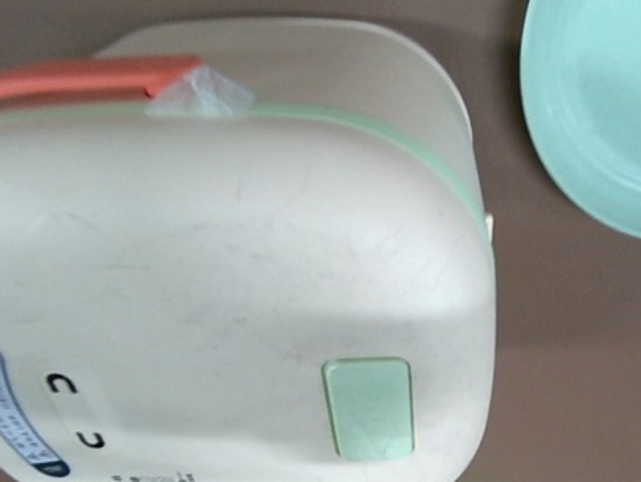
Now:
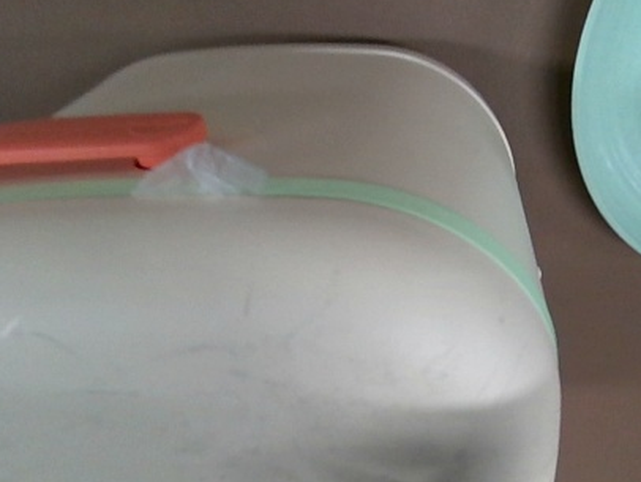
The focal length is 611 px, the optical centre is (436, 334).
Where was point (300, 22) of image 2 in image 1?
[284, 2]
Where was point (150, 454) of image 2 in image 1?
[157, 325]
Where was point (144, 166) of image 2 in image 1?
[151, 95]
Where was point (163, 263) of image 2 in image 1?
[172, 159]
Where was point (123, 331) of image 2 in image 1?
[140, 212]
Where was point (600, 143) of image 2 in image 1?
[548, 111]
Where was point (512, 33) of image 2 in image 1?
[469, 14]
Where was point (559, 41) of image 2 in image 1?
[510, 21]
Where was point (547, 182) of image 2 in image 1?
[503, 149]
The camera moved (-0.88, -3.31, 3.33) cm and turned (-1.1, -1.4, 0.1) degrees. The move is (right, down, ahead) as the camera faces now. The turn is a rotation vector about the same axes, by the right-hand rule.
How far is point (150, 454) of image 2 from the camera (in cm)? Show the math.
In image 1: (157, 325)
Lens distortion: small
Corrected for the turn = (157, 325) rotated by (1.1, 1.4, -0.1) degrees = (175, 314)
Parallax in y = 314 - 454 = -140 px
Pixels from centre = 314 - 334 = -20 px
Depth = (focal length * move down - pixels from centre * move ahead) / parallax = (611 * (-3.31) - (-20) * 3.33) / (-140) = (-2022.41 - (-66.6)) / (-140) = -1955.81 / (-140) = 14.0 cm
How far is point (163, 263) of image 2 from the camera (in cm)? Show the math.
In image 1: (172, 159)
Lens distortion: small
Corrected for the turn = (172, 159) rotated by (1.1, 1.4, -0.1) degrees = (188, 149)
Parallax in y = 149 - 263 = -114 px
Pixels from centre = 149 - 334 = -185 px
Depth = (focal length * move down - pixels from centre * move ahead) / parallax = (611 * (-3.31) - (-185) * 3.33) / (-114) = (-2022.41 - (-616.05)) / (-114) = -1406.36 / (-114) = 12.3 cm
